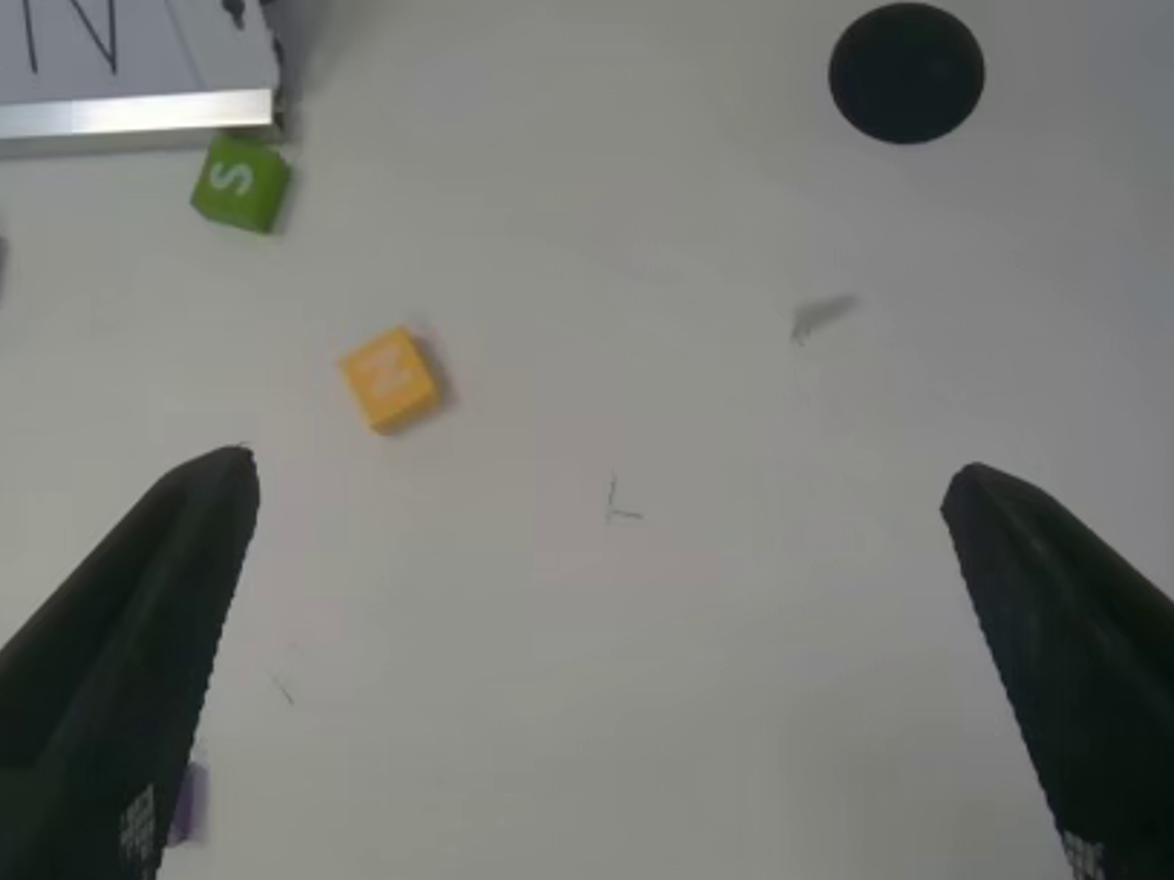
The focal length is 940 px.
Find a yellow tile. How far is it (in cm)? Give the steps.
Pixel: (390, 373)
Opposite edges: (371, 343), (412, 420)
Span in pixels = sqrt((412 - 371)^2 + (420 - 343)^2) = 87 px
Real span ≈ 3.3 cm
Distance from the camera = focal length * real span / span in pixels = 940 * 3.3 / 87 = 35.7 cm
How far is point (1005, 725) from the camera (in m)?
0.333
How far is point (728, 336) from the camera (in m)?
0.359
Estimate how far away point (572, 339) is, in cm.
36.5
